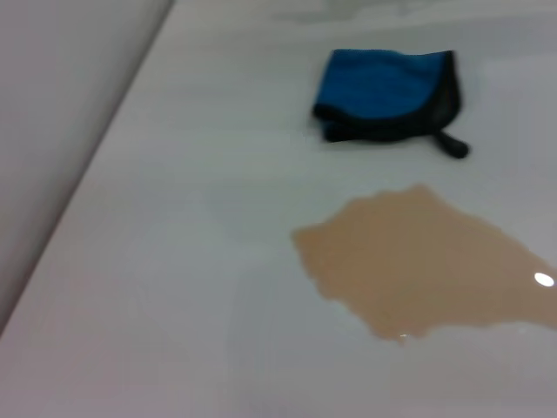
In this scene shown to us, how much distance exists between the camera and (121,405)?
0.361 meters

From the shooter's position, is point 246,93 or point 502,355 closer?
point 502,355

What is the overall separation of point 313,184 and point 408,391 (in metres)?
0.181

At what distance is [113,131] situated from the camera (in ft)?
1.721

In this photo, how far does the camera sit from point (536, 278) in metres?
0.359

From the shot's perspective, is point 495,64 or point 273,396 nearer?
point 273,396

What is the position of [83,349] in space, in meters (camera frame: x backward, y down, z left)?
(-0.390, 0.101, 0.138)

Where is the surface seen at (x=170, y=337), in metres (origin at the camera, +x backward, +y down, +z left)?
(-0.382, 0.091, 0.074)

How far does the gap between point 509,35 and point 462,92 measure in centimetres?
8.9

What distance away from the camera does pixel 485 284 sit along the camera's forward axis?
363 millimetres

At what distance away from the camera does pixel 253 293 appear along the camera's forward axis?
0.391 metres

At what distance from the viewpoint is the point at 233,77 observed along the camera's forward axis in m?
0.541

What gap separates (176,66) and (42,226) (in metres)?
0.218

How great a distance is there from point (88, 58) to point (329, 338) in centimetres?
35.6

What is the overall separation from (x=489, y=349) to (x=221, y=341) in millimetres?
176

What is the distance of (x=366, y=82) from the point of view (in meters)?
0.486

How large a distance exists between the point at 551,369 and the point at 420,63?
0.287 metres

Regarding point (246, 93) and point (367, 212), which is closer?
point (367, 212)

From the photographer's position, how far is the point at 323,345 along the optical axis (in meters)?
0.359

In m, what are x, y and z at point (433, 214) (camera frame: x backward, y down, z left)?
(-0.402, 0.003, -0.122)

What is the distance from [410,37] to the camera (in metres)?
0.529
